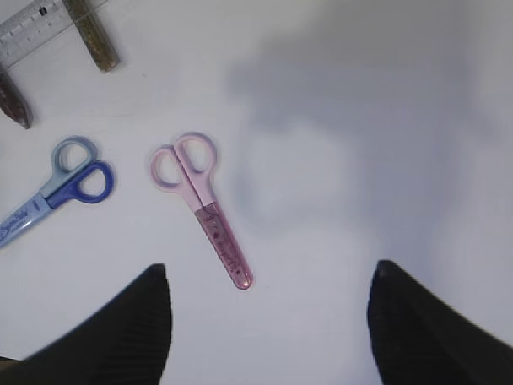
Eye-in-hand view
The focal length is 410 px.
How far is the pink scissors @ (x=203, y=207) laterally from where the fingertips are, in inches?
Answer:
Left by 1.8in
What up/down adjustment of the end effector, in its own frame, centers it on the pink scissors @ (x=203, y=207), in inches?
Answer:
Down by 2.7in
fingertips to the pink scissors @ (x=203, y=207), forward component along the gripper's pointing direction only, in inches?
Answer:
6.9in
